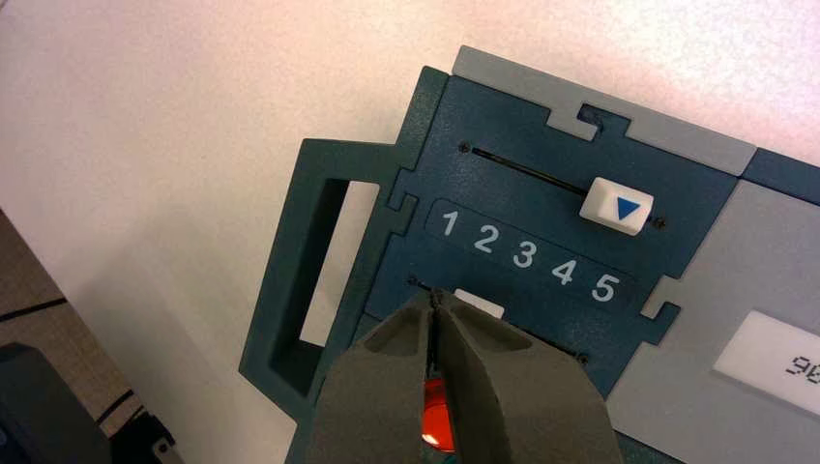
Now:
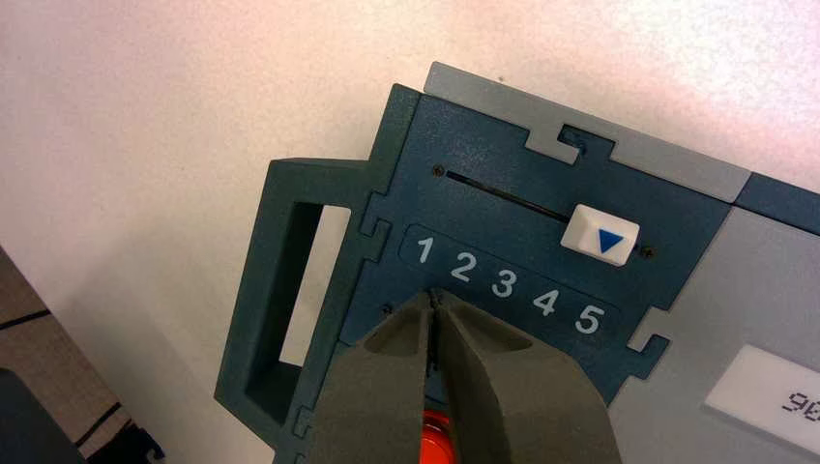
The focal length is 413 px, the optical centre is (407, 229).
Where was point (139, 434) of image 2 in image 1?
[150, 421]
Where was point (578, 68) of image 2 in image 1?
[589, 61]
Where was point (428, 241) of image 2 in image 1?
[453, 214]
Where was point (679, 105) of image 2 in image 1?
[685, 97]
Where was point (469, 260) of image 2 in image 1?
[492, 232]
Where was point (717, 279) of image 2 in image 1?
[726, 249]
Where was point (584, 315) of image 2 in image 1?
[600, 284]
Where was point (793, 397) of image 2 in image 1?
[796, 361]
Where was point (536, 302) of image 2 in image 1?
[554, 271]
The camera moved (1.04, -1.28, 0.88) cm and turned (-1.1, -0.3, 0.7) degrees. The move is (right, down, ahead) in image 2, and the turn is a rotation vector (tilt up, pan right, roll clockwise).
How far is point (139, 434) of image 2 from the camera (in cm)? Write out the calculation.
Match in image 1: (150, 421)
Lens distortion: small
With the camera's turn undone = (150, 421) rotated by (1.1, 0.3, -0.7) degrees = (157, 414)
Parallax in y = 414 - 434 = -20 px
Pixels from centre = 414 - 229 = 185 px
Depth = (focal length * move down - pixels from centre * move ahead) / parallax = (413 * (-1.28) - 185 * 0.88) / (-20) = (-528.64 - 162.8) / (-20) = -691.44 / (-20) = 34.6 cm
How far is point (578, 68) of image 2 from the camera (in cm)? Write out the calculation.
Match in image 1: (589, 61)
Lens distortion: small
With the camera's turn undone = (589, 61) rotated by (1.1, 0.3, -0.7) degrees = (591, 49)
Parallax in y = 49 - 68 = -19 px
Pixels from centre = 49 - 229 = -180 px
Depth = (focal length * move down - pixels from centre * move ahead) / parallax = (413 * (-1.28) - (-180) * 0.88) / (-19) = (-528.64 - (-158.4)) / (-19) = -370.24 / (-19) = 19.5 cm
